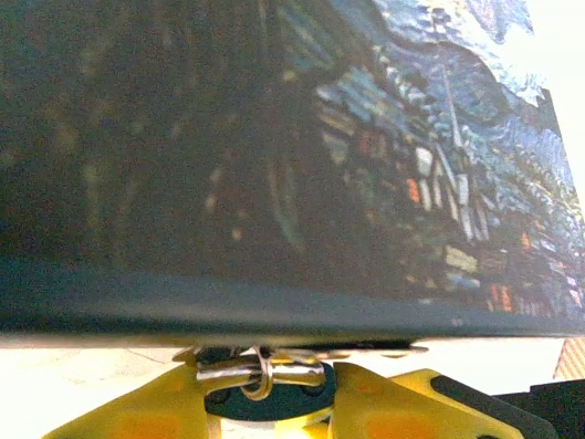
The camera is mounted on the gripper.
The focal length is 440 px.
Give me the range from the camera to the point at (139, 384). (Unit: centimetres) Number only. 16.2
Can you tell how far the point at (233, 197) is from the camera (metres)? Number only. 0.045
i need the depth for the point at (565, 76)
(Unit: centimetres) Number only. 37.9
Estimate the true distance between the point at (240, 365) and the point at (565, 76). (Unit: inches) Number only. 16.1
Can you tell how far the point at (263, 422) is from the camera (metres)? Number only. 0.087
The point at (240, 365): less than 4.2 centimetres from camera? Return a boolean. False
